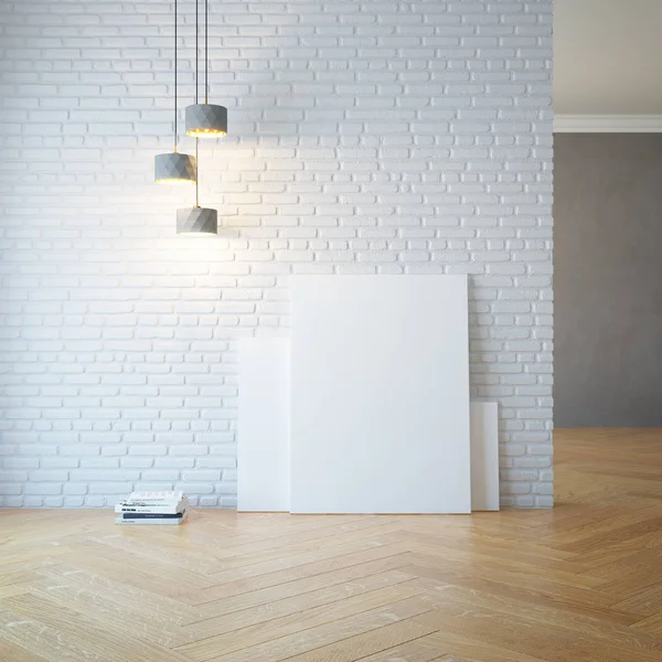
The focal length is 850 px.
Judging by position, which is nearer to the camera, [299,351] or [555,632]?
[555,632]

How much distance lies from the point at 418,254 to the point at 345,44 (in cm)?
118

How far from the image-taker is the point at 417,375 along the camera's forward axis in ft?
14.3

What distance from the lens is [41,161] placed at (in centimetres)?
454

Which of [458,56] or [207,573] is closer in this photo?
[207,573]

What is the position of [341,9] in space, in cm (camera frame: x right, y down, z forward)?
(6, -171, 451)

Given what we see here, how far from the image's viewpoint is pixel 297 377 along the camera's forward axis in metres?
4.34

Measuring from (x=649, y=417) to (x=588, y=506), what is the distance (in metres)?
4.13

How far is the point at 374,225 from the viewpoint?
4.51 metres

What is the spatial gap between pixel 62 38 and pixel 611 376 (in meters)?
5.91

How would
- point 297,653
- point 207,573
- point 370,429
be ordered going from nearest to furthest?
point 297,653 → point 207,573 → point 370,429

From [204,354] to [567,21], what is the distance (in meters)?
3.38

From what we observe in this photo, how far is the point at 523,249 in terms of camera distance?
14.8 ft

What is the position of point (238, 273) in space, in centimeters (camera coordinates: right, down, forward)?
(-49, -31, 450)

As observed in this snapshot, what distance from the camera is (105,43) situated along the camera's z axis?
14.9ft

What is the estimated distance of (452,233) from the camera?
450cm

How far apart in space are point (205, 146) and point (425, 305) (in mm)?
1442

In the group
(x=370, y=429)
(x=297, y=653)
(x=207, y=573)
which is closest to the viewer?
(x=297, y=653)

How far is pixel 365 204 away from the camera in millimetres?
4512

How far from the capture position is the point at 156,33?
4.53 m

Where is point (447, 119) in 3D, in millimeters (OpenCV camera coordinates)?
(619, -1123, 4516)

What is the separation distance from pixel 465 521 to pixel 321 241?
5.30 ft
